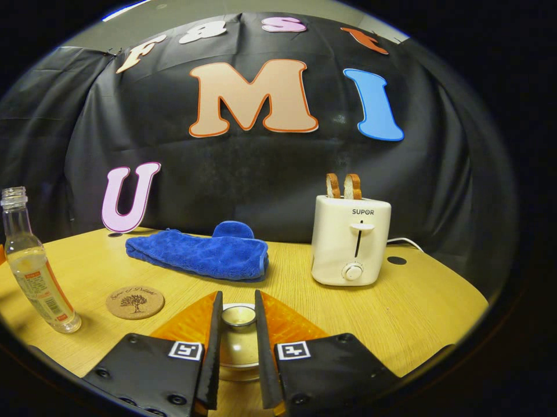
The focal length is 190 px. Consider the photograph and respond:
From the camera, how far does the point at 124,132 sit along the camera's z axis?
493mm

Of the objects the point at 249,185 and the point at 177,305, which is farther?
the point at 249,185

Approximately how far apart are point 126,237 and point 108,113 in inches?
26.42

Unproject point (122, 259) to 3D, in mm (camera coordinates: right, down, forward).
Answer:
(-369, 141, 314)

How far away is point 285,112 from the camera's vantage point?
47.7cm

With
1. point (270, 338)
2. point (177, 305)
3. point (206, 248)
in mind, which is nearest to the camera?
point (270, 338)

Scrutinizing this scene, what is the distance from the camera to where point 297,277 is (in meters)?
0.350

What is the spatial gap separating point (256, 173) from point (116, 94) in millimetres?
815

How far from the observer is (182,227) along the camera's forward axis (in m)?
0.586

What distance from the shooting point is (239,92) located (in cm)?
46.2

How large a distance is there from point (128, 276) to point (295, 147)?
546mm

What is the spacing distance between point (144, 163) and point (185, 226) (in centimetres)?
31.2

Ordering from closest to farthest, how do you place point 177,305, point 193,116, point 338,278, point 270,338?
point 270,338, point 177,305, point 338,278, point 193,116

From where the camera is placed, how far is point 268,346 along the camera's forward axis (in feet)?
0.212

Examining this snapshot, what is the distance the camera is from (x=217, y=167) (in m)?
0.531

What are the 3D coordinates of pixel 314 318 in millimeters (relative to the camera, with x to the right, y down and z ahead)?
(58, 170, 213)

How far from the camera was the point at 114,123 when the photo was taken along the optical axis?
1.577 feet

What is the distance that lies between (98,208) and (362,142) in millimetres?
1080

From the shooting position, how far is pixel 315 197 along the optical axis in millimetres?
543

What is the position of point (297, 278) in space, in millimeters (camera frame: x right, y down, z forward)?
(43, 156, 342)

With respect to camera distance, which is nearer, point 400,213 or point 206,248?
point 206,248

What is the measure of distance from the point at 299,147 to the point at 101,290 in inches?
23.74

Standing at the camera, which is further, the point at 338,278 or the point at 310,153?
the point at 310,153
